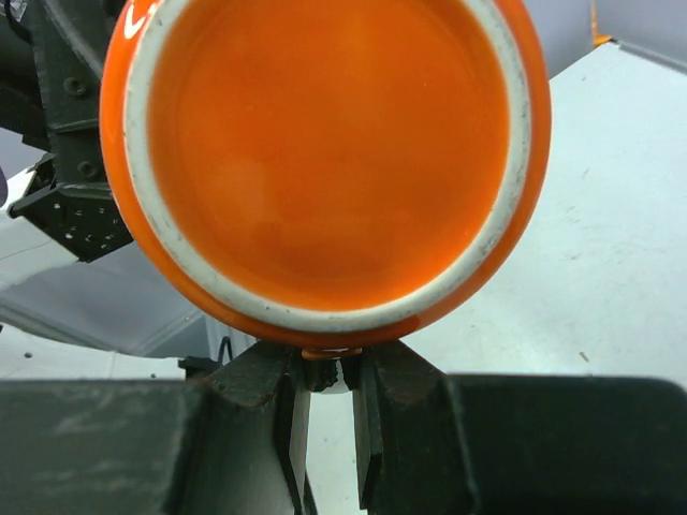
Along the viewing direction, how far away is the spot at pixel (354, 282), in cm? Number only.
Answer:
9.5
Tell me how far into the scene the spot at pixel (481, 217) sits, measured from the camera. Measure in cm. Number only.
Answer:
9.0
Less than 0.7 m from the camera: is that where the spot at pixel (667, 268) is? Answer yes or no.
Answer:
Yes.
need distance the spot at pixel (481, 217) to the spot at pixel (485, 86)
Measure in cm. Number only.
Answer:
2.7
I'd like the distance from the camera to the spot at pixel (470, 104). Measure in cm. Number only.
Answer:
8.8
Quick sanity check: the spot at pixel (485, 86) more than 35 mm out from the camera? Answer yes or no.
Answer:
Yes.
